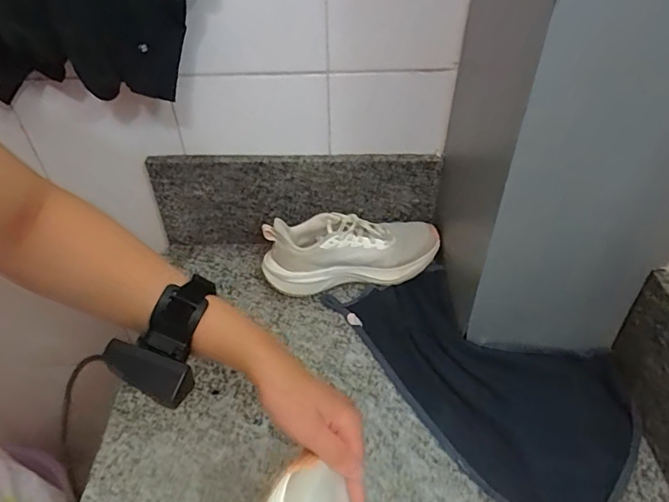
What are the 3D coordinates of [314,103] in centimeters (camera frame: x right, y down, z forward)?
(-2.6, -18.7, 60.8)

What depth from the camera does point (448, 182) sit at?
2.415 ft

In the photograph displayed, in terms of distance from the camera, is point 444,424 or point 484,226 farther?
point 484,226

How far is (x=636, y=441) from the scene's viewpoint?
20.01 inches

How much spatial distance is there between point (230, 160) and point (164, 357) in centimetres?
34.7

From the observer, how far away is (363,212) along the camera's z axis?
2.333ft

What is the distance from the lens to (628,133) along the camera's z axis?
23.84 inches

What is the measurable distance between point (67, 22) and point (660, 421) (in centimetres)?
72.6

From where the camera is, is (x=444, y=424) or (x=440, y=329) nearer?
(x=444, y=424)

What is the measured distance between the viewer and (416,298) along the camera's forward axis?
2.131 feet

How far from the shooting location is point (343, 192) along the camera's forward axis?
2.248 feet

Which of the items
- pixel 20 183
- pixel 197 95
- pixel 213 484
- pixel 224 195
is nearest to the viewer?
pixel 20 183

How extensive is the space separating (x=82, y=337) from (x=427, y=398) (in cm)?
72.2

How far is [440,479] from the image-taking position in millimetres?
490

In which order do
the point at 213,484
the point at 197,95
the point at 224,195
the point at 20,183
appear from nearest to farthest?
the point at 20,183 < the point at 213,484 < the point at 197,95 < the point at 224,195

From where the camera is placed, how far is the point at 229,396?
55.5 centimetres

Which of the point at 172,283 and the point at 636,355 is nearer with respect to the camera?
the point at 172,283

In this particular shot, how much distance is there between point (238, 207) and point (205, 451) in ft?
1.094

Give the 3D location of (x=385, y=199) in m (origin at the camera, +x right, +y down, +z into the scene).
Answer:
(0.075, -0.076, 0.702)

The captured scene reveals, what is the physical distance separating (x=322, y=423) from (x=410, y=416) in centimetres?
21.0

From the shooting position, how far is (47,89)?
0.593 metres

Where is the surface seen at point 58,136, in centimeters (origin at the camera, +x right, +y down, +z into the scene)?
(-35.6, -14.8, 62.2)

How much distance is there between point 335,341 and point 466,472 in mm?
213
